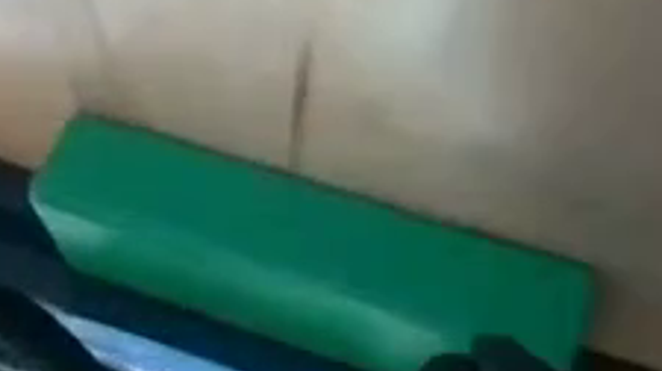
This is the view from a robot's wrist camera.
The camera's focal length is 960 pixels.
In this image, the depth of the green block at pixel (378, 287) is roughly 12.7cm.
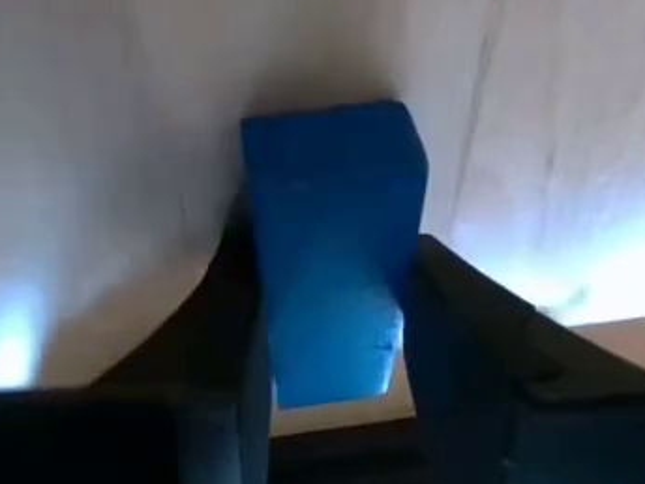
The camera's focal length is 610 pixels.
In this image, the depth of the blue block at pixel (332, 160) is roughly 7.9cm.
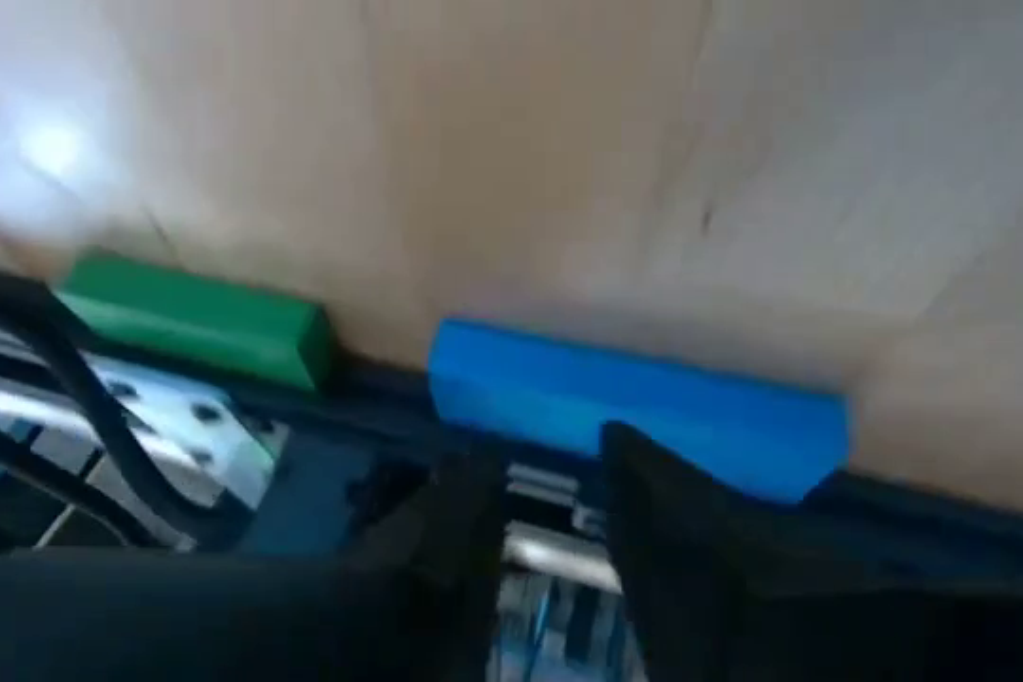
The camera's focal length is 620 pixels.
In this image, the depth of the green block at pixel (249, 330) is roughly 16.0cm.
